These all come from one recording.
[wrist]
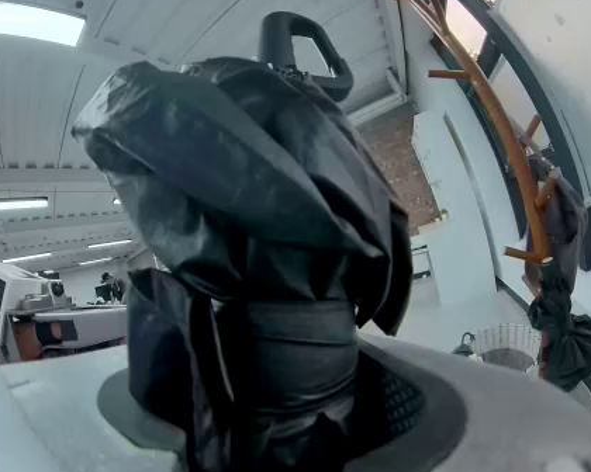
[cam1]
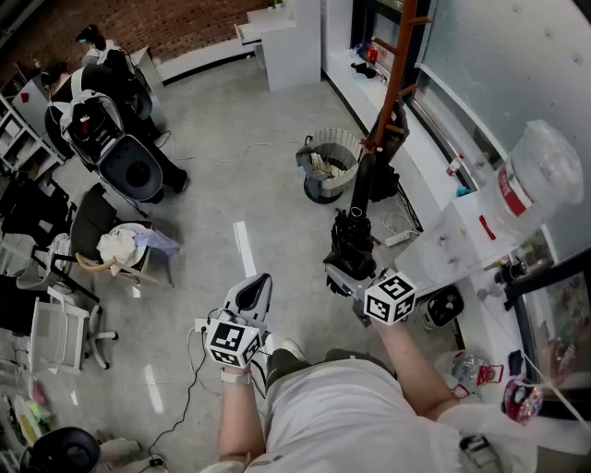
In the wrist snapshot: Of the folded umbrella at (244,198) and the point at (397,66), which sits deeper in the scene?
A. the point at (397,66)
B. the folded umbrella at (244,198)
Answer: A
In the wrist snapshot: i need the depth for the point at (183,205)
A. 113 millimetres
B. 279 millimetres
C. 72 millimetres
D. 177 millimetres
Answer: C
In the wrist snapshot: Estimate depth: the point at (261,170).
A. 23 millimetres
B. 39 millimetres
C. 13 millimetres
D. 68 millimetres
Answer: D
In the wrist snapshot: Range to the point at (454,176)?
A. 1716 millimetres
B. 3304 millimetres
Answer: A
